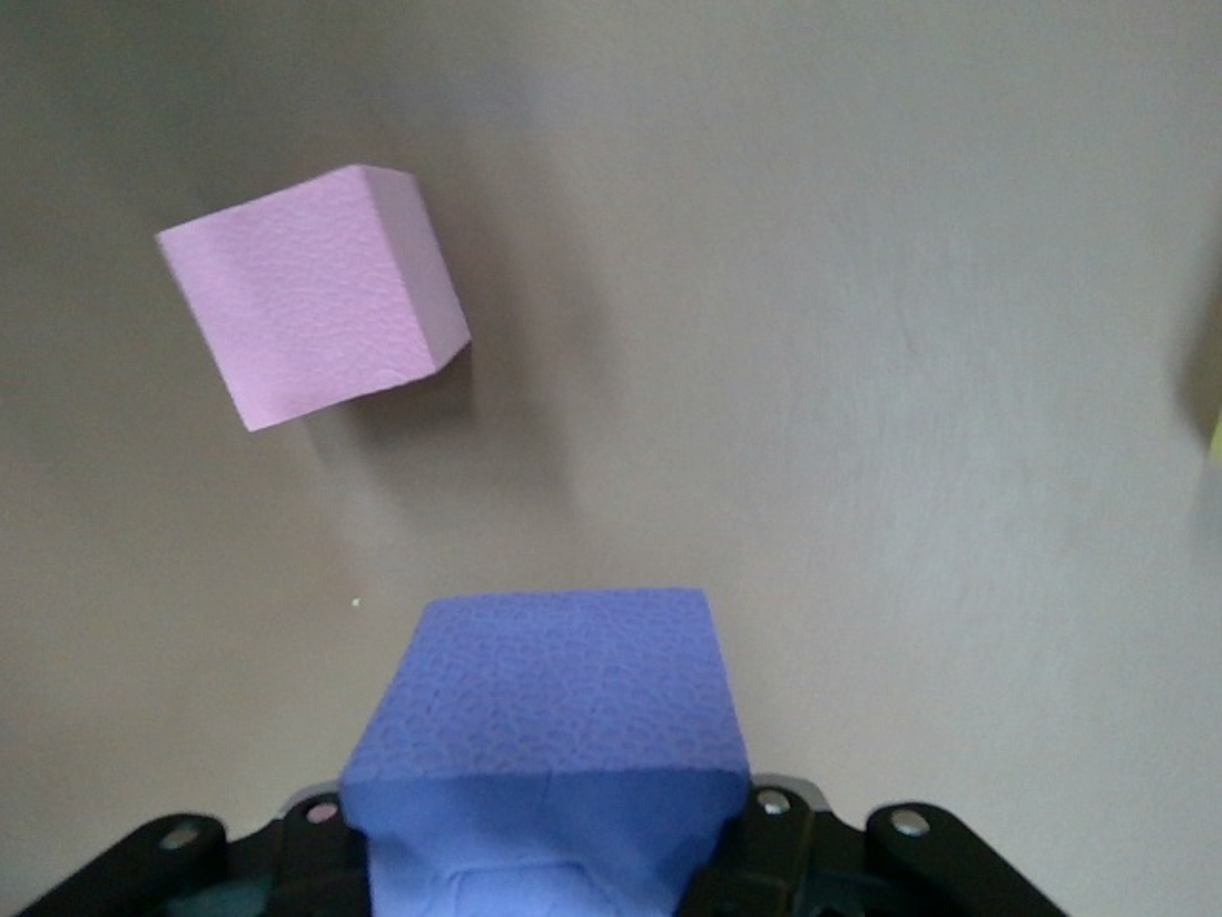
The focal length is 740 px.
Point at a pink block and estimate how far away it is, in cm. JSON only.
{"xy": [316, 285], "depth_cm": 20.5}
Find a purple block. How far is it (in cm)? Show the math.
Pixel: (548, 759)
Endpoints: (349, 764), (744, 748)
Apparent span = sqrt((744 - 349)^2 + (764 - 748)^2) = 395 px
Actual span ≈ 5.8 cm
Distance = focal length * actual span / apparent span = 740 * 5.8 / 395 = 10.9 cm
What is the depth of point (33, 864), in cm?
37.2
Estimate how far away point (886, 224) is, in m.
0.25
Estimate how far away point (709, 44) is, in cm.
23.3
